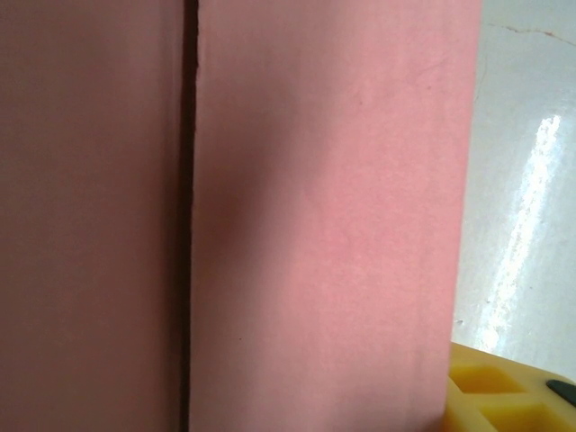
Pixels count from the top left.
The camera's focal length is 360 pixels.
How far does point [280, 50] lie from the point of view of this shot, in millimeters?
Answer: Around 51 millimeters
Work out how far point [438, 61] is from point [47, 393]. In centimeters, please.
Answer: Around 7.7 centimeters
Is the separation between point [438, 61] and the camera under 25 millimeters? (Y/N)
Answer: N
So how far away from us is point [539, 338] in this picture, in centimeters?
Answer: Around 15.5 centimeters
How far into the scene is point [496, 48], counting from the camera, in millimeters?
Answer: Around 157 millimeters
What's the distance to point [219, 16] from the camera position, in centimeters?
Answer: Around 5.1 centimeters
